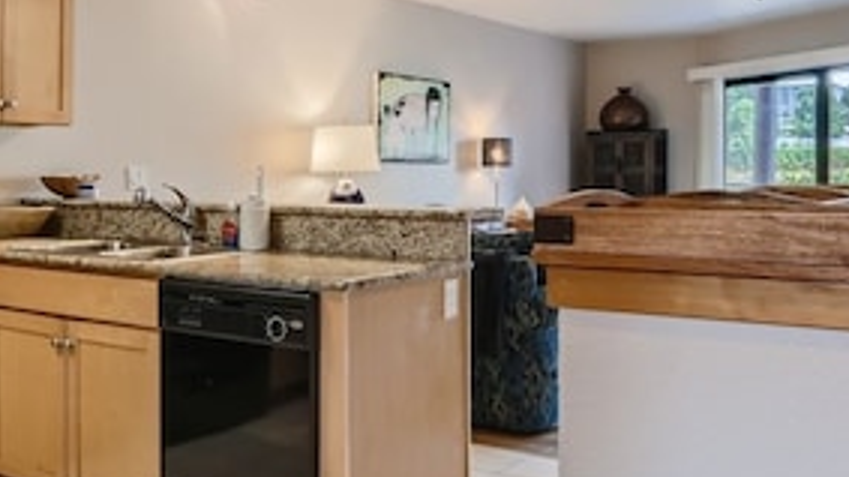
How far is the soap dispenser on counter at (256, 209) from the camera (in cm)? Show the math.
Edge pixels: (258, 166), (256, 252)
Physical size ~ 31.4 cm
Size in pixels = sqrt((258 - 256)**2 + (252 - 166)**2) = 86 px
Focal length ~ 900 px
Depth = focal length * physical size / size in pixels = 900 * 31.4 / 86 = 328.6 cm
